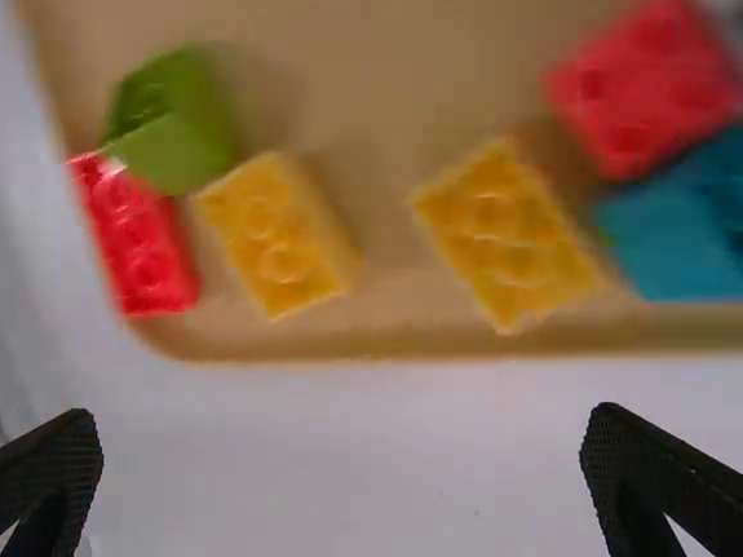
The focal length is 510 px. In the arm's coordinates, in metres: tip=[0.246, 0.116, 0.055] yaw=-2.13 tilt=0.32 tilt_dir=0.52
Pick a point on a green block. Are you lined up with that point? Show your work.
Green block: pixel (180, 129)
Spot straight below the gripper: (411, 279)
Gap right in the picture ≈ -0.068 m
Gap up in the picture ≈ 0.051 m
Picture right, in the arm's axes = (cos(yaw), sin(yaw)) = (cos(-2.13), sin(-2.13)) = (-0.531, -0.848)
Picture up, in the arm's axes = (-sin(yaw), cos(yaw)) = (0.848, -0.531)
Move = gap right × picture right + gap up × picture up = -0.068 × (-0.531, -0.848) + 0.051 × (0.848, -0.531) = (0.079, 0.031) m
Target = tip + move = (0.246, 0.116) + (0.079, 0.031) = (0.325, 0.147) m
Distance to move = √(0.079² + 0.031²) = 0.085 m
Lined up (within 0.02 m)? 0.085 ≥ 0.02, so no
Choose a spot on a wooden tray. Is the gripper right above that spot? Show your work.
Wooden tray: pixel (370, 13)
Spot straight below the gripper: (411, 279)
Gap right in the picture ≈ -0.016 m
Gap up in the picture ≈ 0.083 m
Picture right, in the arm's axes = (cos(yaw), sin(yaw)) = (cos(-2.13), sin(-2.13)) = (-0.531, -0.848)
Picture up, in the arm's axes = (-sin(yaw), cos(yaw)) = (0.848, -0.531)
Move = gap right × picture right + gap up × picture up = -0.016 × (-0.531, -0.848) + 0.083 × (0.848, -0.531) = (0.079, -0.031) m
Target = tip + move = (0.246, 0.116) + (0.079, -0.031) = (0.325, 0.085) m
Distance to move = √(0.079² + (-0.031)²) = 0.085 m
Lined up (within 0.02 m)? 0.085 ≥ 0.02, so no
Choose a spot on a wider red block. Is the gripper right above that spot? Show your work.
Wider red block: pixel (644, 87)
Spot straight below the gripper: (411, 279)
Gap right in the picture ≈ 0.056 m
Gap up in the picture ≈ 0.062 m
Picture right, in the arm's axes = (cos(yaw), sin(yaw)) = (cos(-2.13), sin(-2.13)) = (-0.531, -0.848)
Picture up, in the arm's axes = (-sin(yaw), cos(yaw)) = (0.848, -0.531)
Move = gap right × picture right + gap up × picture up = 0.056 × (-0.531, -0.848) + 0.062 × (0.848, -0.531) = (0.023, -0.080) m
Target = tip + move = (0.246, 0.116) + (0.023, -0.080) = (0.269, 0.036) m
Distance to move = √(0.023² + (-0.080)²) = 0.083 m
Lined up (within 0.02 m)? 0.083 ≥ 0.02, so no
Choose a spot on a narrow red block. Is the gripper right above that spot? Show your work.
Narrow red block: pixel (140, 243)
Spot straight below the gripper: (411, 279)
Gap right in the picture ≈ -0.106 m
Gap up in the picture ≈ 0.005 m
Picture right, in the arm's axes = (cos(yaw), sin(yaw)) = (cos(-2.13), sin(-2.13)) = (-0.531, -0.848)
Picture up, in the arm's axes = (-sin(yaw), cos(yaw)) = (0.848, -0.531)
Move = gap right × picture right + gap up × picture up = -0.106 × (-0.531, -0.848) + 0.005 × (0.848, -0.531) = (0.061, 0.087) m
Target = tip + move = (0.246, 0.116) + (0.061, 0.087) = (0.307, 0.203) m
Distance to move = √(0.061² + 0.087²) = 0.106 m
Lined up (within 0.02 m)? 0.106 ≥ 0.02, so no
